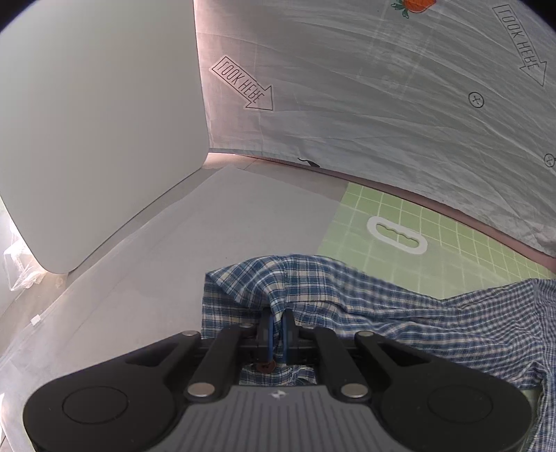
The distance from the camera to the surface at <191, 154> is 434mm.
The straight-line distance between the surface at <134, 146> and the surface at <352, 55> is 361mm.
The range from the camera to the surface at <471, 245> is 355mm.
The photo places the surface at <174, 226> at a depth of 345mm.
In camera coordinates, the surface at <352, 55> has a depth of 308mm.
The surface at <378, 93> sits 340mm from the camera.
